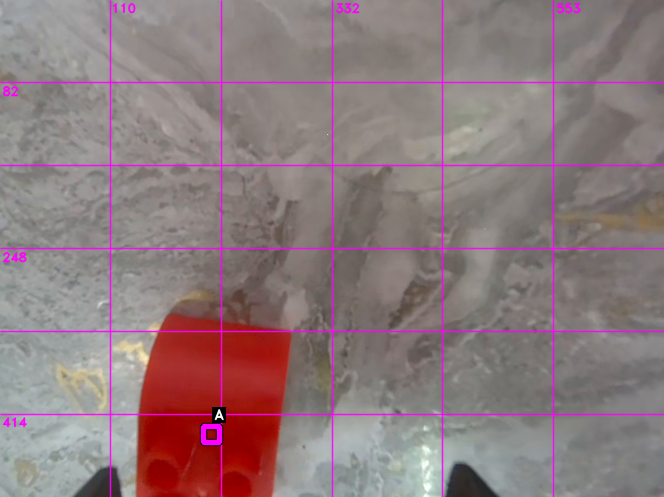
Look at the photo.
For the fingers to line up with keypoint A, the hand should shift 0.5in to the left.
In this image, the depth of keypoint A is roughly 3.9in.
